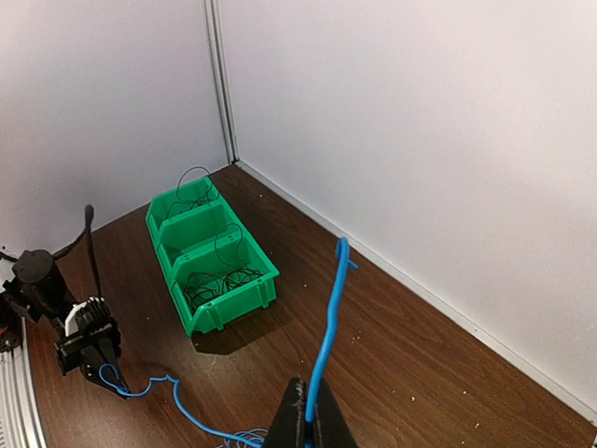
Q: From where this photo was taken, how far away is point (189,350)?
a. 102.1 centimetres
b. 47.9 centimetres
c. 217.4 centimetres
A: b.
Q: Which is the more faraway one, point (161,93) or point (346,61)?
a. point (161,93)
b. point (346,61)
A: a.
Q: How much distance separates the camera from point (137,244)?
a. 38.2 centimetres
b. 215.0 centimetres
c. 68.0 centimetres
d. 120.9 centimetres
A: c.
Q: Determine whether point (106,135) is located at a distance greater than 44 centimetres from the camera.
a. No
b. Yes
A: b.
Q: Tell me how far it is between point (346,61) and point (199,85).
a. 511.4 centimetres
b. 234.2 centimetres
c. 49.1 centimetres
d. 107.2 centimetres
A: c.
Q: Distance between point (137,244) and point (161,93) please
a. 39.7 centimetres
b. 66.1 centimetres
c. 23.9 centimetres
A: a.
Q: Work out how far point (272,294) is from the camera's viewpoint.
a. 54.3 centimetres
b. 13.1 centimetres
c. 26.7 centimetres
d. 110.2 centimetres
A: a.
